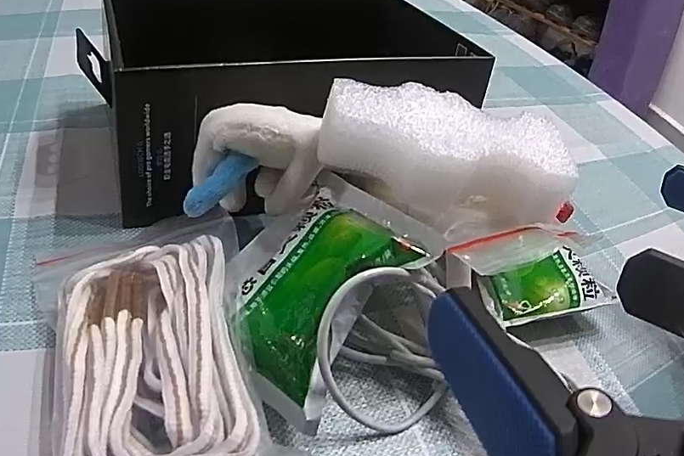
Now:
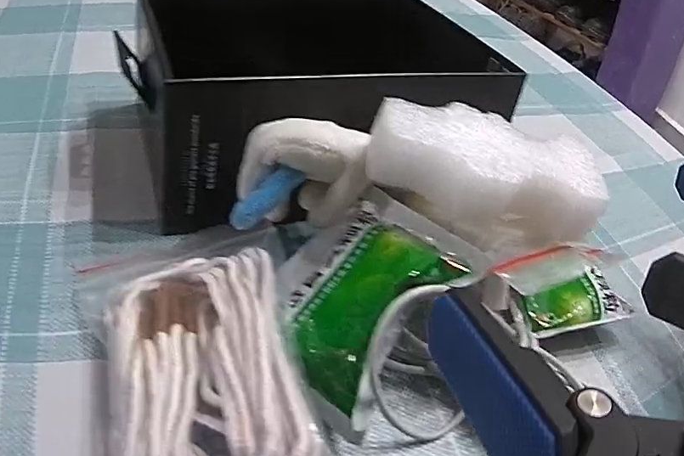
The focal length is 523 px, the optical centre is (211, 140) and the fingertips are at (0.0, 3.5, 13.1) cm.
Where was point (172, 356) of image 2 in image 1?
[117, 341]
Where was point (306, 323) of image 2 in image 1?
[257, 309]
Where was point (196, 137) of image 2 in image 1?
[149, 127]
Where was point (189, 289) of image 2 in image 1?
[140, 276]
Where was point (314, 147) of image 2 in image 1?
[263, 131]
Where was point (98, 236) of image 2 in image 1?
[59, 230]
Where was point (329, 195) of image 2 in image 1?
[283, 182]
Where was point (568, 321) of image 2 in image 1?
[543, 308]
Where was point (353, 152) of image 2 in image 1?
[305, 136]
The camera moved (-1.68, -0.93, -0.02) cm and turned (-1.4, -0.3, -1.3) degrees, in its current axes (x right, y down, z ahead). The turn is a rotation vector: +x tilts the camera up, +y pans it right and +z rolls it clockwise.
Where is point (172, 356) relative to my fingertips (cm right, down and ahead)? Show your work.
Same point in image 1: (117, 341)
Lens distortion: large, but it has little effect on this depth
With the camera's turn undone = (117, 341) rotated by (1.4, 0.3, 1.3) degrees = (116, 324)
Shift in x = 116 - 172 = -56 px
Pixels from centre = 116 - 211 = -95 px
Depth = (focal length · move right - pixels from centre · move ahead) / shift = (523 · (-1.68) - (-95) · (-0.02)) / (-56) = (-878.64 - 1.9) / (-56) = -880.54 / (-56) = 15.7 cm
Right of the camera ≈ -1.3 cm
Down from the camera ≈ 6.9 cm
From the fingertips = (right, down, depth) - fingertips = (-1.3, 6.9, 15.7) - (0.0, 3.5, 13.1) = (-1.3, 3.4, 2.6) cm
Would closing now pinch that exact spot? no
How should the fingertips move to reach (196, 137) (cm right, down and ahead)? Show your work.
Same point in image 1: (149, 127)
Lens distortion: small
With the camera's turn undone = (149, 127) rotated by (1.4, 0.3, 1.3) degrees = (152, 113)
Shift in x = 152 - 196 = -44 px
Pixels from centre = 152 - 211 = -59 px
Depth = (focal length · move right - pixels from centre · move ahead) / shift = (523 · (-1.68) - (-59) · (-0.02)) / (-44) = (-878.64 - 1.18) / (-44) = -879.82 / (-44) = 20.0 cm
Right of the camera = (x - centre x) · depth / focal length = (196 - 211) · 20.0 / 523 = -0.6 cm
Down from the camera = (y - centre y) · depth / focal length = (137 - 140) · 20.0 / 523 = -0.1 cm
From the fingertips = (right, down, depth) - fingertips = (-0.6, -0.1, 20.0) - (0.0, 3.5, 13.1) = (-0.6, -3.6, 6.9) cm
Would closing now pinch that exact spot? no
